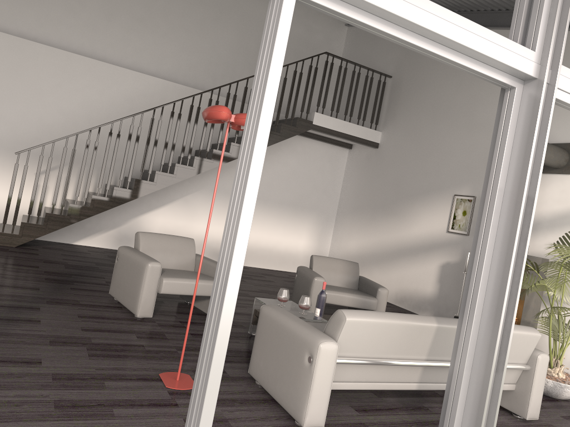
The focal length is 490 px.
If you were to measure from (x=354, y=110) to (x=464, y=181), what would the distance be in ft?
11.7

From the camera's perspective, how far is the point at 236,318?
5154 millimetres

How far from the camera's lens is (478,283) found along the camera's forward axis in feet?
9.16

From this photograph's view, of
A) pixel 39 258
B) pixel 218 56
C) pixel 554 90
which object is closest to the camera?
pixel 554 90

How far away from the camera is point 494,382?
277 cm

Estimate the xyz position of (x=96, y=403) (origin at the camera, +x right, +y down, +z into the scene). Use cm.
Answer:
(-102, 114, 267)

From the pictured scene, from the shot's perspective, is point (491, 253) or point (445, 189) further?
point (445, 189)

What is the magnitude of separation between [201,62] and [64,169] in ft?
11.4

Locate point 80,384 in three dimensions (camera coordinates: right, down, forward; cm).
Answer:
(-119, 111, 288)

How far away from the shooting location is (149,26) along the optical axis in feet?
30.4

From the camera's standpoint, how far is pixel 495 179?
2.82 m

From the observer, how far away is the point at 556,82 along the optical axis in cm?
277

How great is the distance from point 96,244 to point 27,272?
278 cm

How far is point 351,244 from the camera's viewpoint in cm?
957

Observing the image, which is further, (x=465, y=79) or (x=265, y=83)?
(x=465, y=79)

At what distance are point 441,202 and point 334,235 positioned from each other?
2906 millimetres

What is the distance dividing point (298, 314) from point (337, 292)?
143 centimetres

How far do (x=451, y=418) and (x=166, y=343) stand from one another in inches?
86.6

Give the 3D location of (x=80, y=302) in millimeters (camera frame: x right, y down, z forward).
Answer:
(-1912, 1014, 4611)

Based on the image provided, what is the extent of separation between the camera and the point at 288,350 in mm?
3061

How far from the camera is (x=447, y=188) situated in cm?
764

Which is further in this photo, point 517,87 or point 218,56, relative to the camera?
point 218,56

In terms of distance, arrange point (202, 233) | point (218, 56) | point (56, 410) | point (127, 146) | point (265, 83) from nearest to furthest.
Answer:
point (265, 83), point (56, 410), point (127, 146), point (202, 233), point (218, 56)
